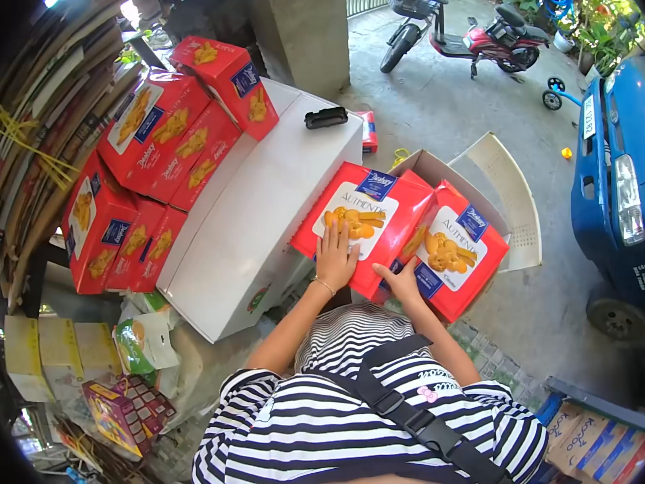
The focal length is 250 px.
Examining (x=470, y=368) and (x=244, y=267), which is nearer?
(x=470, y=368)

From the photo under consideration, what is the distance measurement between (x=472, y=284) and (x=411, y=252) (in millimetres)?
207

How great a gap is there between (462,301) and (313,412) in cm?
50.8

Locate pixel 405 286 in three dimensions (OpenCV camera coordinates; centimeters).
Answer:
(16.0, 8.7, 45.8)

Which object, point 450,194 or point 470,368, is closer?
point 470,368

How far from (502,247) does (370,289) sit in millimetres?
395

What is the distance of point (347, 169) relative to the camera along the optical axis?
0.646 meters

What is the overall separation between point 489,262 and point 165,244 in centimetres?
87.0

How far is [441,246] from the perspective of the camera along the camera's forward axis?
1.851ft

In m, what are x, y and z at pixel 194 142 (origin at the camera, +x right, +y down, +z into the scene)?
(-0.313, -0.237, 0.506)

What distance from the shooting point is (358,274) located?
50.6cm

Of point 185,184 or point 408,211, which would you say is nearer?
point 408,211

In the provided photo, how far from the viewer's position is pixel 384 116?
1496 mm

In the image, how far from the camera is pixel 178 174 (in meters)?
0.523

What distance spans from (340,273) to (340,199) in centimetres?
19.8

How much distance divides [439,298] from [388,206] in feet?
0.868

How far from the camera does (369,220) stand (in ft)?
1.760

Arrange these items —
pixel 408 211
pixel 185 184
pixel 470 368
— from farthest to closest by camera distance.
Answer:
pixel 185 184
pixel 408 211
pixel 470 368

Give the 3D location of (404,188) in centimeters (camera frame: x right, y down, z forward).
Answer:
(18.4, -12.0, 52.8)

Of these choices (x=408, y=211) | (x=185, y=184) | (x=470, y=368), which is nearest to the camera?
(x=470, y=368)

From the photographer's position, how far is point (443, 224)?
56.9cm

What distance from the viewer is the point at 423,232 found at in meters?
0.519

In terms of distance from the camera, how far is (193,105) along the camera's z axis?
1.406ft
